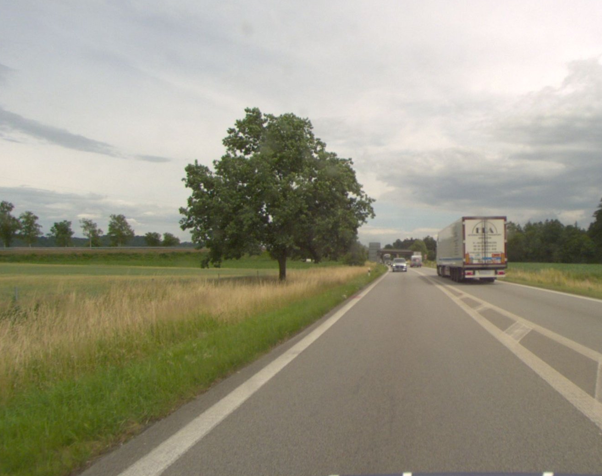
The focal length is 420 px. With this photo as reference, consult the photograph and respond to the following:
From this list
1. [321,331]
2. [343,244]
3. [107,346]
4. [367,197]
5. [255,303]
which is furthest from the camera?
[367,197]

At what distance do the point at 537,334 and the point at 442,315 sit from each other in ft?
11.5

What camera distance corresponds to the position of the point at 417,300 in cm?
1572

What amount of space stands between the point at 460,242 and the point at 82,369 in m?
18.2

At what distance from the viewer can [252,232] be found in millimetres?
25917

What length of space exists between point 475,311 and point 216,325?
7309mm

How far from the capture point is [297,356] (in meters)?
7.97

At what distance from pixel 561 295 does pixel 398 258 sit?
133ft

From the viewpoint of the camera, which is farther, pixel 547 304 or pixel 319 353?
pixel 547 304

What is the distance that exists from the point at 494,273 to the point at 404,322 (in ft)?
41.6

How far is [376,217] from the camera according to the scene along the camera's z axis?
96.8ft

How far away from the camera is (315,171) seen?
1229 inches

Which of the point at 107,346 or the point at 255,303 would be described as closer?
the point at 107,346

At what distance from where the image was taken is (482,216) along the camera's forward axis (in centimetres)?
2077

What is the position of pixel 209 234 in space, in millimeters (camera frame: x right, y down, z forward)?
(-4967, -125, 26451)

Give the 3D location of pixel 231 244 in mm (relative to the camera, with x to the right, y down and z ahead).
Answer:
(-3712, 431, 26122)

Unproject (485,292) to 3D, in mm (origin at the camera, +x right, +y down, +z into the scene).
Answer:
(8486, 2501, 17864)

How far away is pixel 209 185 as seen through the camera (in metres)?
27.3

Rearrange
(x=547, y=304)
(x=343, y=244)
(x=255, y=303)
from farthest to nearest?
(x=343, y=244), (x=255, y=303), (x=547, y=304)

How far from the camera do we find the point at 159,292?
1962 cm

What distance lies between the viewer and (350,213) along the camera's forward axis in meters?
25.9

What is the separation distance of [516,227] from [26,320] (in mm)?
19884

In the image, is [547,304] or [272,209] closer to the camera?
[547,304]
